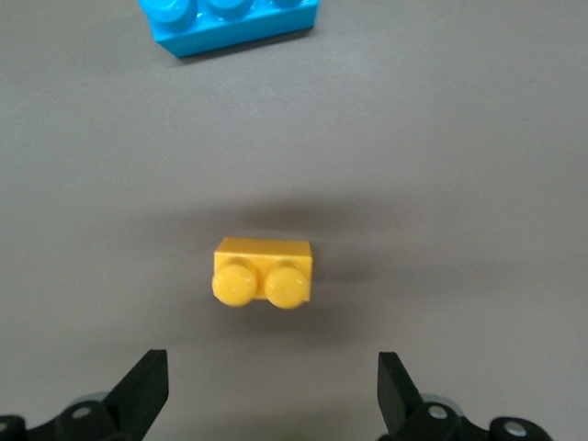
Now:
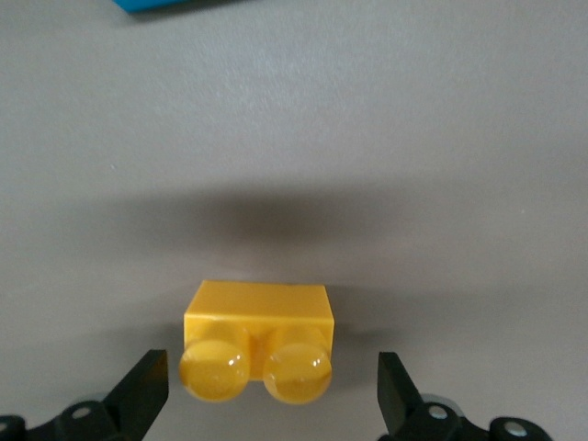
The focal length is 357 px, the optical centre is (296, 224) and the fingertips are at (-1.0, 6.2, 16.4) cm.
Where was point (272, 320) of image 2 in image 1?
[270, 257]
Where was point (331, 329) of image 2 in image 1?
[309, 263]
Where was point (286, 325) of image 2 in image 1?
[279, 260]
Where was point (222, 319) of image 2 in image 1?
[238, 256]
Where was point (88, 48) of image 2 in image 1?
[151, 80]
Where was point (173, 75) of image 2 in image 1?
[206, 97]
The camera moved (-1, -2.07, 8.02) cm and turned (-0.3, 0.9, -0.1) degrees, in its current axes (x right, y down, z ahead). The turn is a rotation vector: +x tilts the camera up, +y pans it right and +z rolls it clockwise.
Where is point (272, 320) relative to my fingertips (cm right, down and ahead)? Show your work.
Match in image 1: (270, 257)
Lens distortion: small
With the camera's turn undone = (270, 257) rotated by (0.3, -0.9, 0.1) degrees = (264, 255)
Shift in y = 255 − 320 = -65 px
Pixels from centre = 255 − 224 = 31 px
Depth = (focal length × move down − pixels from centre × move ahead) / shift = (357 × (-2.07) − 31 × 8.02) / (-65) = (-738.99 − 248.62) / (-65) = -987.61 / (-65) = 15.2 cm
Right of the camera = (x − centre x) × depth / focal length = (272 − 296) × 15.2 / 357 = -1.0 cm
Down from the camera = (y − centre y) × depth / focal length = (320 − 224) × 15.2 / 357 = 4.1 cm
Offset = (right, down, depth) − fingertips = (-1.0, 4.1, 15.2) − (-1.0, 6.2, 16.4) = (0.0, -2.1, -1.2) cm
Is that point where the fingertips would close? no
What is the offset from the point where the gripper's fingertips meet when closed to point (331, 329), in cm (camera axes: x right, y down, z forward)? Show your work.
Match in image 1: (309, 263)
Lens distortion: small
With the camera's turn undone = (309, 263) rotated by (0.3, -0.9, 0.1) degrees = (303, 261)
Shift in y = 261 − 329 = -68 px
Pixels from centre = 261 − 224 = 37 px
Depth = (focal length × move down − pixels from centre × move ahead) / shift = (357 × (-2.07) − 37 × 8.02) / (-68) = (-738.99 − 296.74) / (-68) = -1035.73 / (-68) = 15.2 cm
Right of the camera = (x − centre x) × depth / focal length = (331 − 296) × 15.2 / 357 = 1.5 cm
Down from the camera = (y − centre y) × depth / focal length = (329 − 224) × 15.2 / 357 = 4.5 cm
Offset = (right, down, depth) − fingertips = (1.5, 4.5, 15.2) − (-1.0, 6.2, 16.4) = (2.5, -1.7, -1.2) cm
Is that point where the fingertips would close? maybe
